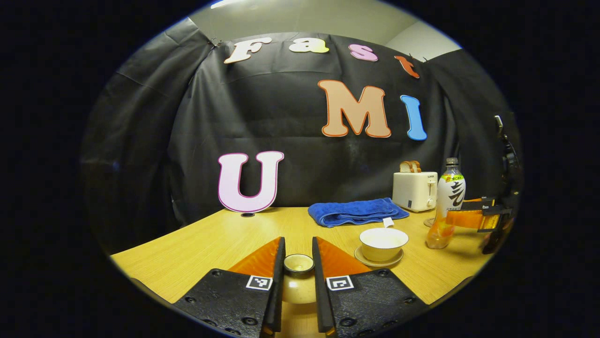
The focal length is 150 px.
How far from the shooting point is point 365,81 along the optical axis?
60.0 centimetres

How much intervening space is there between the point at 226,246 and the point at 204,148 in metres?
0.49

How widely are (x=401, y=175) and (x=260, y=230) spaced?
58.5 cm

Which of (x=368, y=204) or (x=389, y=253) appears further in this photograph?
(x=368, y=204)

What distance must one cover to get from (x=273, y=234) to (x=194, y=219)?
0.44m

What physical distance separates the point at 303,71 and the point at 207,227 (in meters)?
0.84

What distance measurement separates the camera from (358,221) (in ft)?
1.33

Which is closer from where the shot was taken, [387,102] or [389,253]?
[389,253]

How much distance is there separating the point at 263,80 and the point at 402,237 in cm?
82.2

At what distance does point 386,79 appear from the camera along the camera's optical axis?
0.60m

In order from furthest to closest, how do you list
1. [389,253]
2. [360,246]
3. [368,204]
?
[368,204] → [360,246] → [389,253]

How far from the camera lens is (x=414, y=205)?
0.41m

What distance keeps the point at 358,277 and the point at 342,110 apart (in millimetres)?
672

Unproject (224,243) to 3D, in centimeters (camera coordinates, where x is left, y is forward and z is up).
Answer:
(16.4, 26.7, -18.0)

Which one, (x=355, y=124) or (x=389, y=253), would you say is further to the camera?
(x=355, y=124)

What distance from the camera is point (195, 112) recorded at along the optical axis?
0.52m

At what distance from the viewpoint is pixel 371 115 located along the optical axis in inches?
23.62

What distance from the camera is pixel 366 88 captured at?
597 mm

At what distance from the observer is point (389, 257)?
0.17 m

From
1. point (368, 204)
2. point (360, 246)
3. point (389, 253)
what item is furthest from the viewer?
point (368, 204)

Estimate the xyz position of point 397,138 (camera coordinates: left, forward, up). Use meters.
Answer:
(-0.487, 0.610, 0.182)

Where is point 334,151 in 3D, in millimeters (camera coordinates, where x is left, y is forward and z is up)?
(-153, 622, 96)

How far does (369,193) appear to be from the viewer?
0.63 meters
